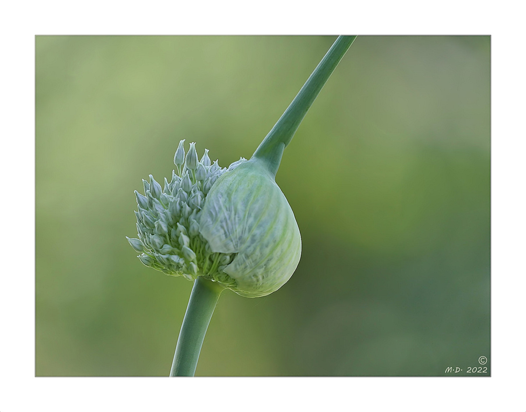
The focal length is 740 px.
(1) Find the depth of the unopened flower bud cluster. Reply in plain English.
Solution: The unopened flower bud cluster has a depth from the camera of 305 mm.
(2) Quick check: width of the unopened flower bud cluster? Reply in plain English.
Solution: Edge to edge, the unopened flower bud cluster spans 44 mm.
